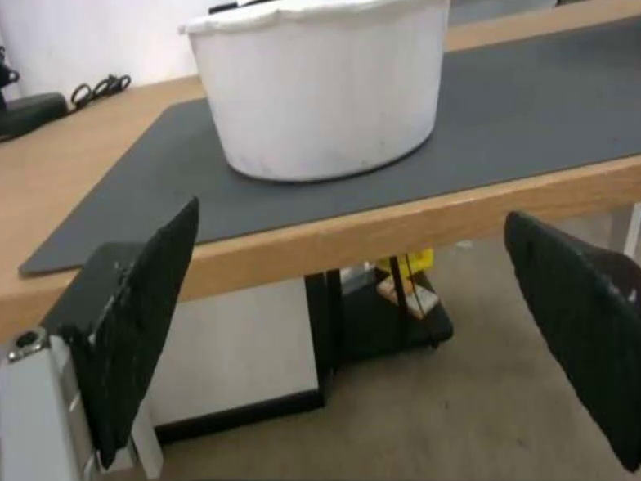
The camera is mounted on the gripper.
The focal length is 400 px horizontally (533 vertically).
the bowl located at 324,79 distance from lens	26.4 centimetres
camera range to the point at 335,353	129.0 centimetres
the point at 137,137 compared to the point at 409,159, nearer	the point at 409,159
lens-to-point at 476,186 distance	27.1 centimetres
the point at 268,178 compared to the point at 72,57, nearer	the point at 268,178
